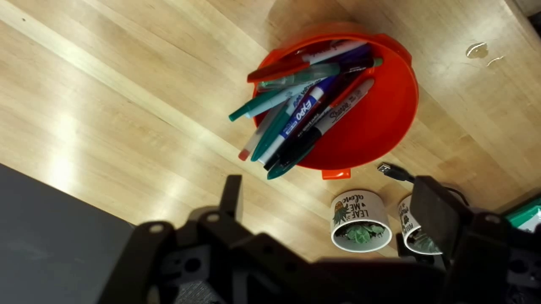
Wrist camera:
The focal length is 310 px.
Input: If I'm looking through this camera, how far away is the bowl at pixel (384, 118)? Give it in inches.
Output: Looks like 12.2in.
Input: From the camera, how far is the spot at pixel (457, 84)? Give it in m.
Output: Approximately 0.322m.
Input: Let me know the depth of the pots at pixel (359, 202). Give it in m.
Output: Its depth is about 0.422m.
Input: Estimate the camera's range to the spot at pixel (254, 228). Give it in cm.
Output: It's 53.2cm away.
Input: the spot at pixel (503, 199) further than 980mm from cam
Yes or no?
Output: no
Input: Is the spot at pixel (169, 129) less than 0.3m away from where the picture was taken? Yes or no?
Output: no
